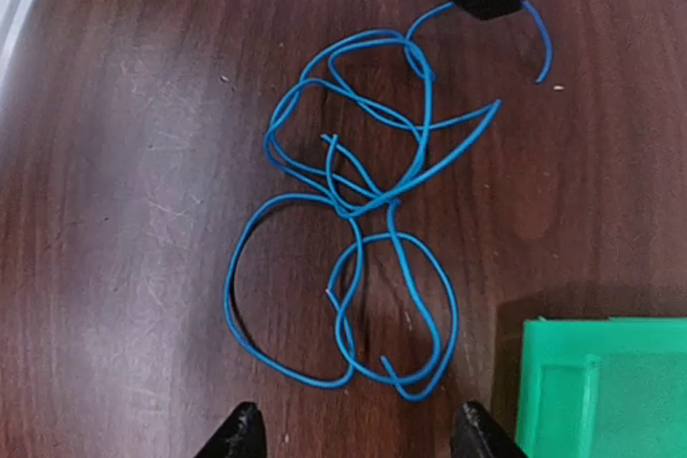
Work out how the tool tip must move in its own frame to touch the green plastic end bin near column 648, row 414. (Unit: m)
0.136 meters to the right, then 0.077 meters down, then 0.044 meters forward
